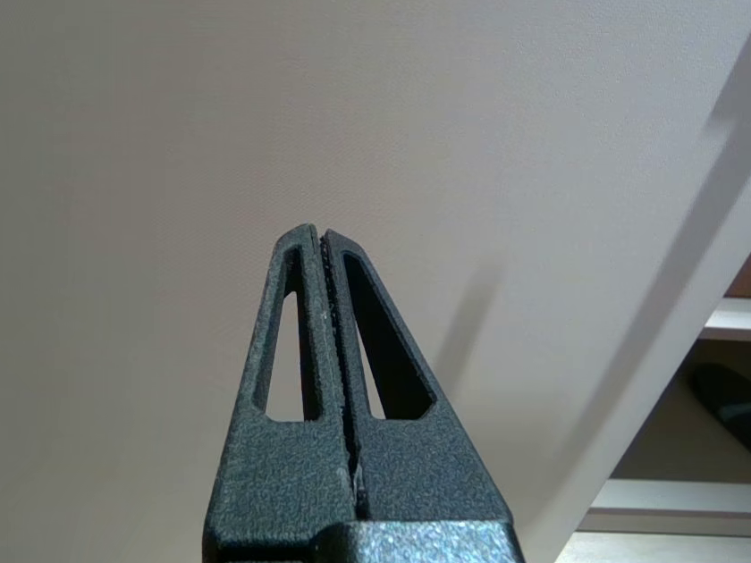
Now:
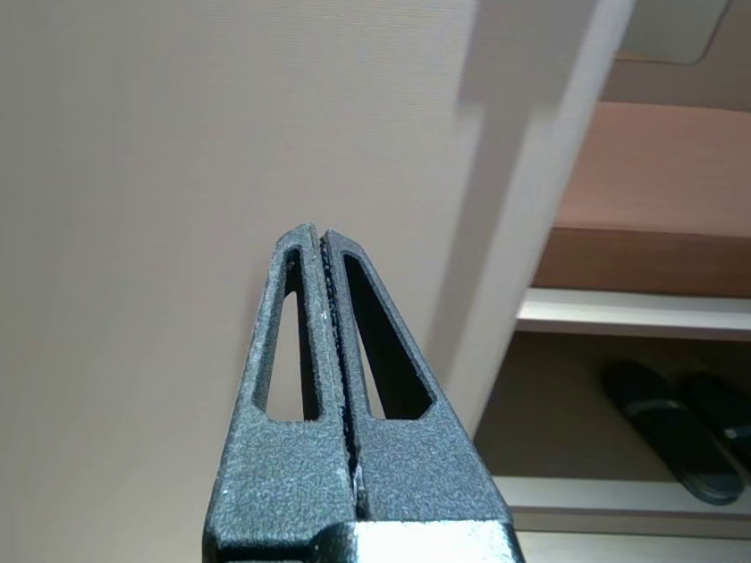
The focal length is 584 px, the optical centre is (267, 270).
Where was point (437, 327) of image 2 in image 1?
[630, 336]
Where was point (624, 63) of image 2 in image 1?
hidden
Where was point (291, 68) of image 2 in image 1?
[562, 79]
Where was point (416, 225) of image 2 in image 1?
[637, 233]
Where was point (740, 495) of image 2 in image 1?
out of view
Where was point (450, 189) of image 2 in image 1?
[679, 200]
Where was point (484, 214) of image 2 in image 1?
[705, 223]
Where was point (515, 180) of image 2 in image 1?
[743, 192]
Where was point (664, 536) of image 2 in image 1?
out of view
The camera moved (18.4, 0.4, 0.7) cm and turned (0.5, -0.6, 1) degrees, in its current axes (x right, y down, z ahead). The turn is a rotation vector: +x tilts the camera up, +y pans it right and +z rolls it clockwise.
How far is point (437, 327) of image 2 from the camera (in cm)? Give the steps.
In image 1: (630, 336)
Lens distortion: small
Corrected for the turn = (630, 336) rotated by (-0.5, 0.6, -1) degrees = (640, 335)
Disparity in x = 640 - 437 = 203 px
Pixels from centre = 640 - 267 = 373 px
Depth = (focal length * move right - pixels from centre * move ahead) / disparity = (584 * 18.4 - 373 * 0.7) / 203 = (10745.6 - 261.1) / 203 = 10484.5 / 203 = 51.6 cm
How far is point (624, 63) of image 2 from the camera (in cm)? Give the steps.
In image 1: hidden, so can't triangulate
Estimated depth: about 94.9 cm
